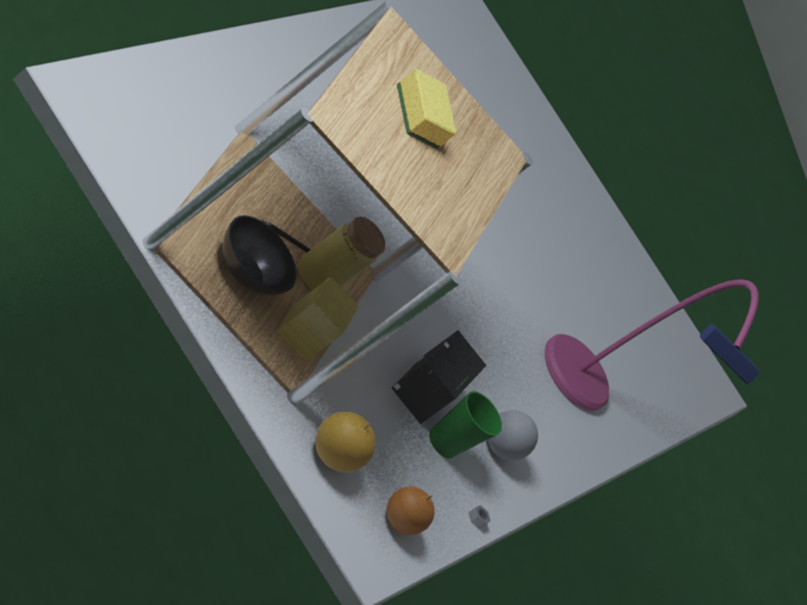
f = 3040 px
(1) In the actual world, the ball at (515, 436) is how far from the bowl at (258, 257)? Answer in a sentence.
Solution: From the ball at (515, 436) to the bowl at (258, 257) it is 0.44 m.
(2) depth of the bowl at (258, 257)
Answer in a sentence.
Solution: The bowl at (258, 257) appears at a camera distance of 4.01 m.
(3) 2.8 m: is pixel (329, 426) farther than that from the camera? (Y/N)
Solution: Y
